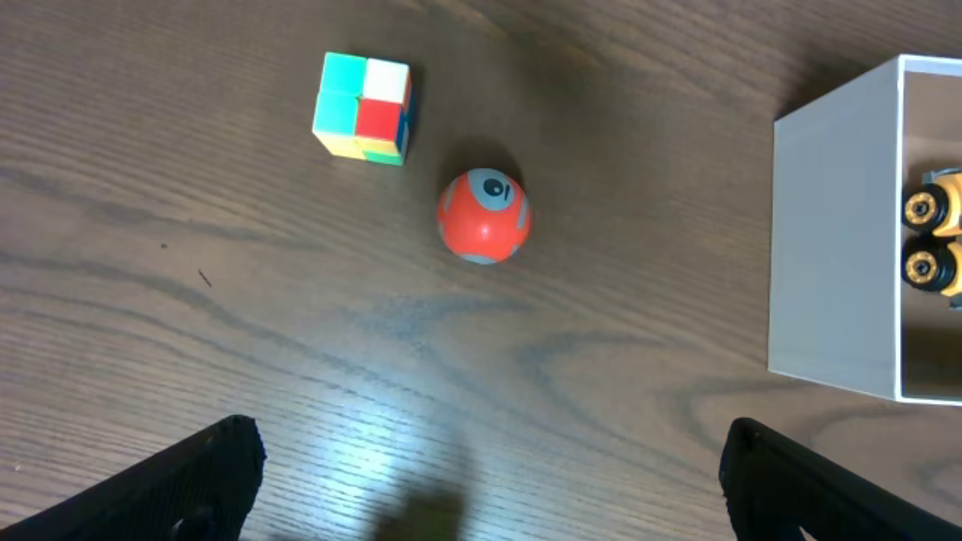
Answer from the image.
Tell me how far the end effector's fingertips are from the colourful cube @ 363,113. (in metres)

Roughly 0.240 m.

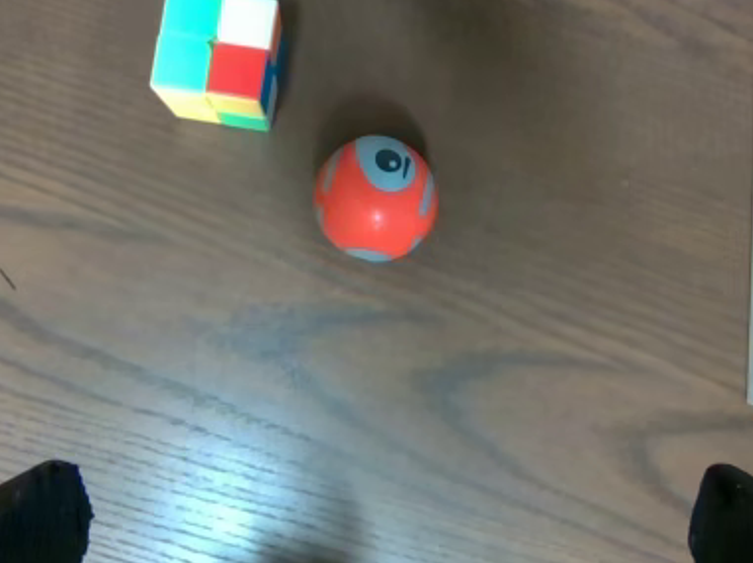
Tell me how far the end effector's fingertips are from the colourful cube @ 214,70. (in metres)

Roughly 0.238 m.

